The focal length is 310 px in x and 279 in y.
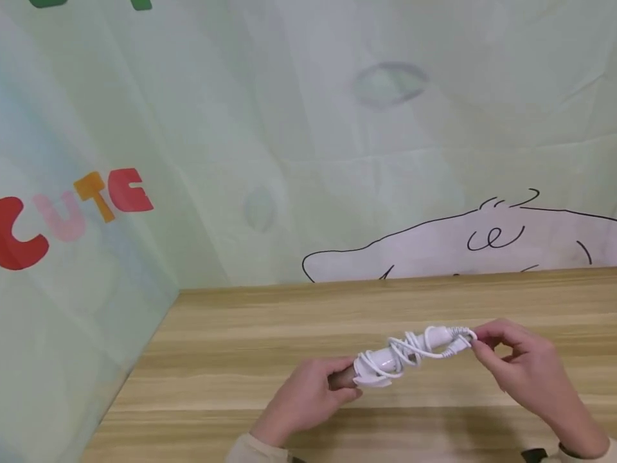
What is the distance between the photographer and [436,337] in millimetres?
380

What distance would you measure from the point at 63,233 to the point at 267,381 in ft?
1.341

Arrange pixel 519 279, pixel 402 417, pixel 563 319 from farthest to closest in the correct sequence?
pixel 519 279, pixel 563 319, pixel 402 417

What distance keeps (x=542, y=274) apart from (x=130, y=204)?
85.5 cm

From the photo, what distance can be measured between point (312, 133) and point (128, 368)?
570 mm

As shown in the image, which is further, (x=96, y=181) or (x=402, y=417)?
(x=96, y=181)

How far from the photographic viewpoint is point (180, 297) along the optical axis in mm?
747

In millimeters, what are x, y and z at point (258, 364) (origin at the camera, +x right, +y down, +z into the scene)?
(-87, 259, 556)

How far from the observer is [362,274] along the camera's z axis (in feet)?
2.336

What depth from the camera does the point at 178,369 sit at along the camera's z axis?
0.574 m

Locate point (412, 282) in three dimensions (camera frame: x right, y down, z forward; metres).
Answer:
(0.237, 0.129, 0.704)

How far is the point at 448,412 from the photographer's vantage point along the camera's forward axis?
17.99 inches

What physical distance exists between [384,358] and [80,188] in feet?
1.778

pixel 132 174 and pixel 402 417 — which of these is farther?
pixel 132 174

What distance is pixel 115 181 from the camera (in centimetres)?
59.1

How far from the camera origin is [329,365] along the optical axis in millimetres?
406

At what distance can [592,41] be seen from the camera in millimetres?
411

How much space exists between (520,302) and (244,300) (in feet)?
1.868

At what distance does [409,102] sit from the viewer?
19.20 inches

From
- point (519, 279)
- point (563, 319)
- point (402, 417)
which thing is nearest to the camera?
point (402, 417)

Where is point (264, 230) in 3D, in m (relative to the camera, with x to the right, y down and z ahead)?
(-0.090, -0.003, 0.655)

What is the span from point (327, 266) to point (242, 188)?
265 millimetres
